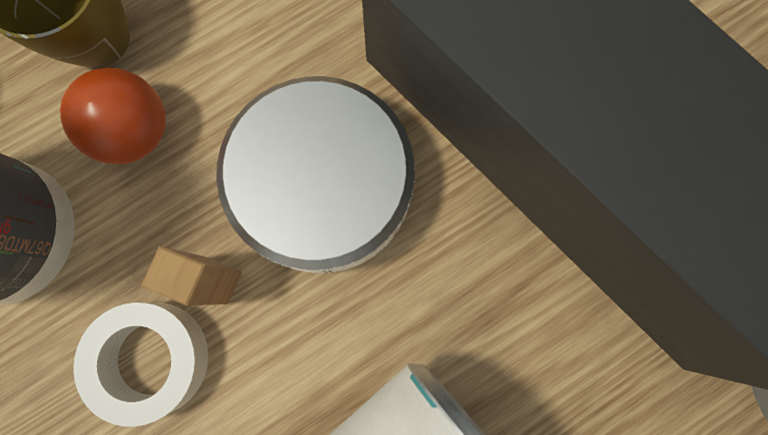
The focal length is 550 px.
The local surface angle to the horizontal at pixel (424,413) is 43°.
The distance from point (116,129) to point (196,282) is 80 millimetres.
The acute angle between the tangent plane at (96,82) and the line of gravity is 67°.
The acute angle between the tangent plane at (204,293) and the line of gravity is 0°.
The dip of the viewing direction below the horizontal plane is 82°.
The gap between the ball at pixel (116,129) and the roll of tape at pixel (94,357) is 63 millimetres.
